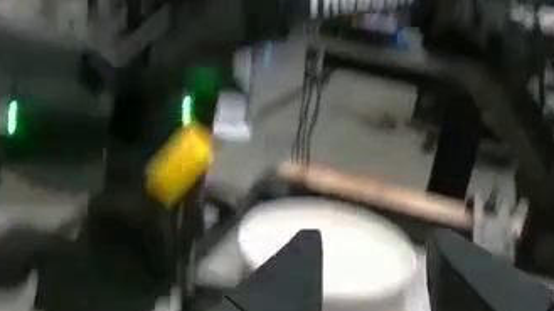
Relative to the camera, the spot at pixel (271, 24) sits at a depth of 12 inches.
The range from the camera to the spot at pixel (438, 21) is 16 inches.
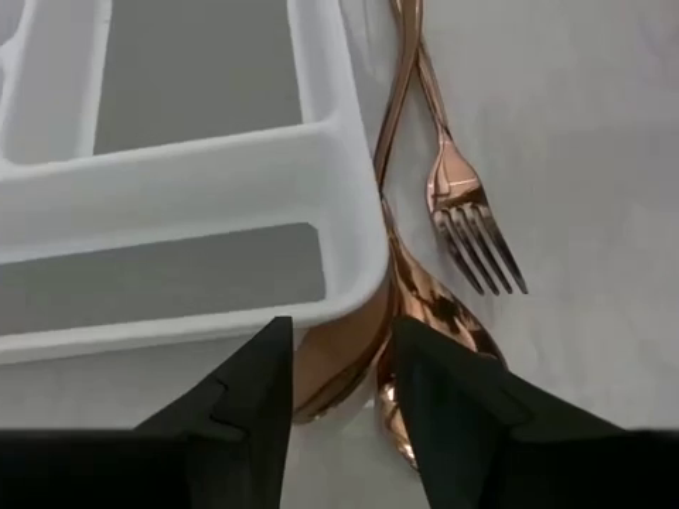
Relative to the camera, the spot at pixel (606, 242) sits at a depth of 7 inches.
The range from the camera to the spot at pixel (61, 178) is 6 inches.
